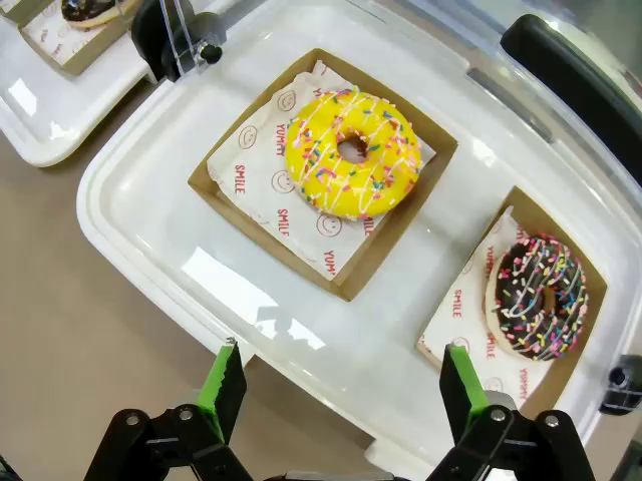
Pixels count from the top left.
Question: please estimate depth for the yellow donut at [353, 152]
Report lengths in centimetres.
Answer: 25.0 cm

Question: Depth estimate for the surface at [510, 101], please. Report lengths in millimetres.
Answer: 290 mm

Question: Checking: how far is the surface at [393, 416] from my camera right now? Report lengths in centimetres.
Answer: 23.6 cm

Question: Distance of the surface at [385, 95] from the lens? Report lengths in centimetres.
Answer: 24.7 cm

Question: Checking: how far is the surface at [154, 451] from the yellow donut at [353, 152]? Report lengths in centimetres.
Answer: 21.9 cm

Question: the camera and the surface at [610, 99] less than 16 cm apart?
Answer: yes

